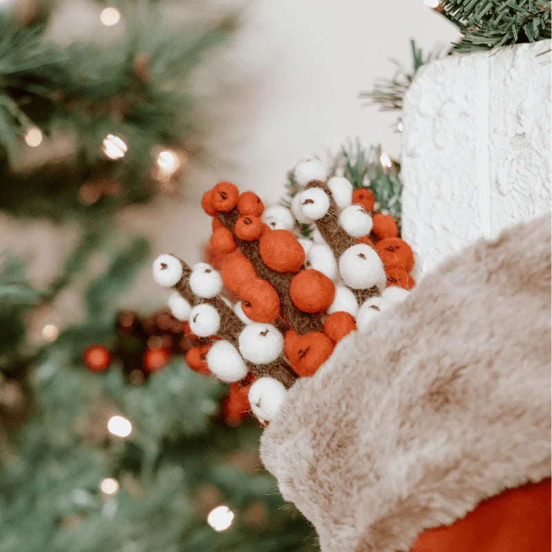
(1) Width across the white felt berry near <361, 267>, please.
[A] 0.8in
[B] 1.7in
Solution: A
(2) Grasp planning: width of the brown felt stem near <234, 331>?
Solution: 0.4in
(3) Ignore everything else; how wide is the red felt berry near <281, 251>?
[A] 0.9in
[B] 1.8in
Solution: A
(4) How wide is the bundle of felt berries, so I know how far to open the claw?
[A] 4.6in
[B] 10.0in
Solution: A
